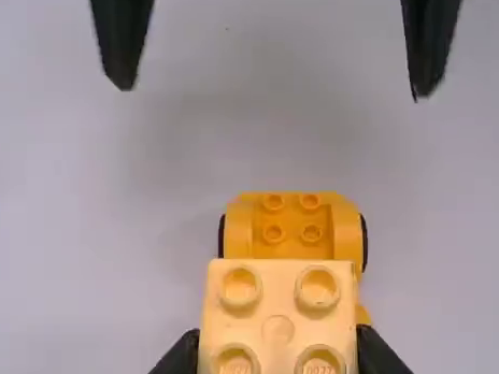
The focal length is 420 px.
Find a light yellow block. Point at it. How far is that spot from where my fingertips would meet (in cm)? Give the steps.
Where the fingertips would meet: at (279, 350), depth ≈ 9.5 cm
Light yellow block: at (279, 371), depth ≈ 8.0 cm
Ahead = object depth - fingertip depth = 8.0 - 9.5 = -1.5 cm
Right of the fingertips ≈ 0.0 cm
Down from the fingertips ≈ -0.1 cm
Total distance = sqrt(ahead^2 + right^2 + down^2) = sqrt((-1.5)^2 + 0.0^2 + (-0.1)^2) = 1.5 cm
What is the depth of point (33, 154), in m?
0.234
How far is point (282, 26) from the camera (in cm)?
30.1
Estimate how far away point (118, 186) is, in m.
0.220
